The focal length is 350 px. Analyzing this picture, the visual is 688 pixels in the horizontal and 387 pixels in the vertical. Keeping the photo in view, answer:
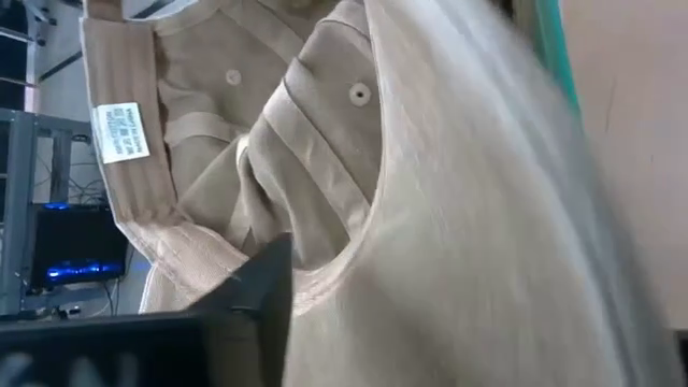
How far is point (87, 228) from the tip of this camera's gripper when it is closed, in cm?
258.3

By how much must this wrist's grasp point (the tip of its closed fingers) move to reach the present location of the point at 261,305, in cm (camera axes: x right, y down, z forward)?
(-2.5, 0.1, -4.7)

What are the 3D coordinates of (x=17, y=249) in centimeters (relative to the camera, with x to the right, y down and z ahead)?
(-183.3, 29.7, 192.4)

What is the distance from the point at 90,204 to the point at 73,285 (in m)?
0.523

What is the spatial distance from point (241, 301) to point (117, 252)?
270.8cm

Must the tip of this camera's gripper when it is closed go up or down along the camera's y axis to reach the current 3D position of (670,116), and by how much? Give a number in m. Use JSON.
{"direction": "up", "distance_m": 0.048}

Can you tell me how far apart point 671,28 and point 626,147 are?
1.73 inches

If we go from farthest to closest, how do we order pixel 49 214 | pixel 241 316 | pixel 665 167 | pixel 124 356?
pixel 49 214 → pixel 665 167 → pixel 241 316 → pixel 124 356

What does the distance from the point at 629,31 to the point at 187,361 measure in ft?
0.578

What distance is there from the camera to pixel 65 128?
87.23 inches

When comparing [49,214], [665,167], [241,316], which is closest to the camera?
[241,316]

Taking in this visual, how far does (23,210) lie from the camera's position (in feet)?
6.309

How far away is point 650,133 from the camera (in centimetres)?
12.6

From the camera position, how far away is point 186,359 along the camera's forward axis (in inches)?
1.33

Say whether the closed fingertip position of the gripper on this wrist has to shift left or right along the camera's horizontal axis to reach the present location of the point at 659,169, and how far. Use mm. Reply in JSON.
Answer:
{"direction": "right", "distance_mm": 103}

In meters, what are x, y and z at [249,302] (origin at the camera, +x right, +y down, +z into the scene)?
(-0.017, 0.019, 0.063)

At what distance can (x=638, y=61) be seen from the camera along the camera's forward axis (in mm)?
129

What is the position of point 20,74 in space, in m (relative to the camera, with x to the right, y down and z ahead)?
(-2.872, -1.076, 3.047)

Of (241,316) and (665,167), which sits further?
(665,167)

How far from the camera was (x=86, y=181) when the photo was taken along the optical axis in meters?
2.295

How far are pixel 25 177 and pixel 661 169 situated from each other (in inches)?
104.01

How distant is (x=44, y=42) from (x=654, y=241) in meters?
4.459

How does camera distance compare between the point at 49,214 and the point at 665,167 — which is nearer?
the point at 665,167

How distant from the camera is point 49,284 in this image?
6.781 feet

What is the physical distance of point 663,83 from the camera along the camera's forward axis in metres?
0.125

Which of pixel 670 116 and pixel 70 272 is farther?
pixel 70 272

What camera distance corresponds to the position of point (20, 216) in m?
1.917
